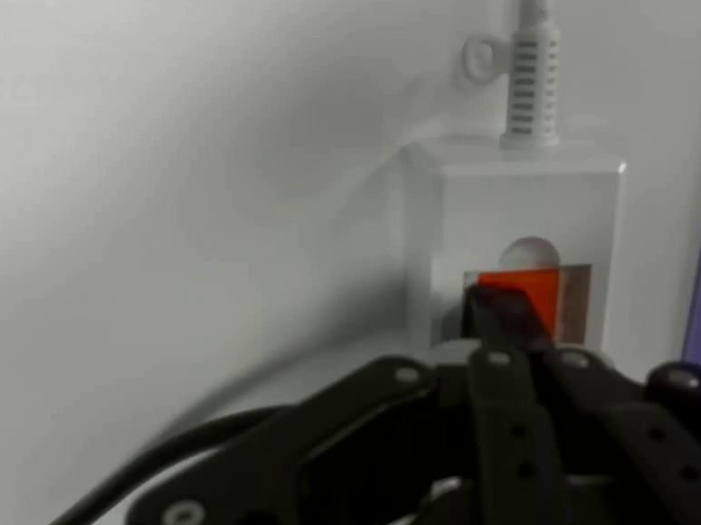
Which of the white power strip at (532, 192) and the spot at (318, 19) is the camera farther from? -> It would be the spot at (318, 19).
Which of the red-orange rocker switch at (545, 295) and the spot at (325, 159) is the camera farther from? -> It would be the spot at (325, 159).
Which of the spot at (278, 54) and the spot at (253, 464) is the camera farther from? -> It would be the spot at (278, 54).
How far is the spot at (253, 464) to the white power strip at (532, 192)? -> roughly 9 cm
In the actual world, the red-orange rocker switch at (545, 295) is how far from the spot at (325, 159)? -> Roughly 7 cm in a straight line.
